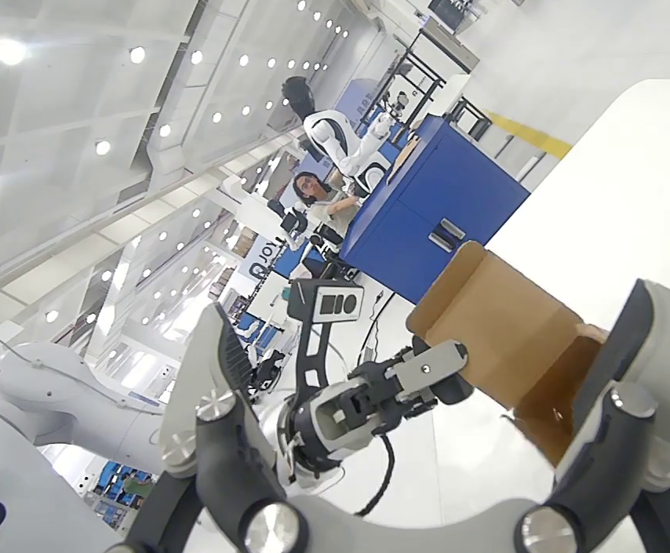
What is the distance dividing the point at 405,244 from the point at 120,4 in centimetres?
445.1

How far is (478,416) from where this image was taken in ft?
1.491

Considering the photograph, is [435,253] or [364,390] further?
[435,253]

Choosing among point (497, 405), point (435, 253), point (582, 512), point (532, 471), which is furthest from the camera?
point (435, 253)

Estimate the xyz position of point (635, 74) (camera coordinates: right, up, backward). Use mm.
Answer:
(1596, 1089, -1700)

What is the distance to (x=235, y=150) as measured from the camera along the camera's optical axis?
6.594m

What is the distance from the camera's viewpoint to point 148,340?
5.696 metres

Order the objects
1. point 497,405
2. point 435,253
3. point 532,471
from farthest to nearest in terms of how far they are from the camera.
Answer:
point 435,253
point 497,405
point 532,471

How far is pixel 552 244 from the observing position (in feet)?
1.650

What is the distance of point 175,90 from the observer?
17.501 feet

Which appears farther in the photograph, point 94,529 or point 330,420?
point 94,529

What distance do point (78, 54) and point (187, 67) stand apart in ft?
5.081

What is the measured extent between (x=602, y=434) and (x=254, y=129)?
721.0 centimetres

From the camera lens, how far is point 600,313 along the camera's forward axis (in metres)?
0.363

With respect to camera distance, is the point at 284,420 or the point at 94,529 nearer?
the point at 284,420

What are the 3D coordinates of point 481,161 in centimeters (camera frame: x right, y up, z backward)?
(49.6, 38.4, -117.5)

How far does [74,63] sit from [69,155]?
3.350 feet

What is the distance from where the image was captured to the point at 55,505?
434 mm

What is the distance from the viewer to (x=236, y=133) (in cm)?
655.8

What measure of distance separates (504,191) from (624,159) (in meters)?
0.774

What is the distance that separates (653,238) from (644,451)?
1.381ft

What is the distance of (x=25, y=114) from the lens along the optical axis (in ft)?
12.670

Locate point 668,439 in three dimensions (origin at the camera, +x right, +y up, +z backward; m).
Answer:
(0.066, -0.033, -0.062)
